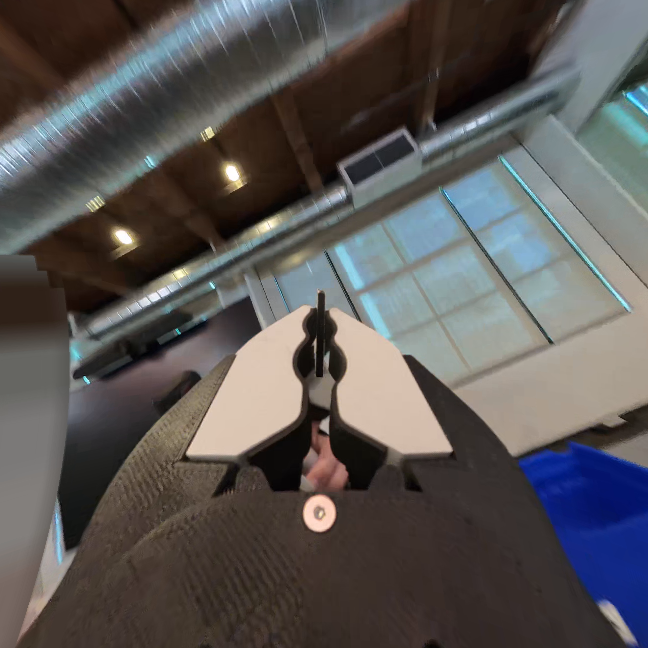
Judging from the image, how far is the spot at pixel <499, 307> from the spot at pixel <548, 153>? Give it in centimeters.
163.5 cm
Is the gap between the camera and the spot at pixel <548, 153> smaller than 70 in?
Nope
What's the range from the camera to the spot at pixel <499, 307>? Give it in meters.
2.800 m
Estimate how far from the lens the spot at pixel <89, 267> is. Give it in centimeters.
275.0 cm
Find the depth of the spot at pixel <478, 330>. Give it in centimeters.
279.9 cm
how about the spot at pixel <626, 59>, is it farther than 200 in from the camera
Nope
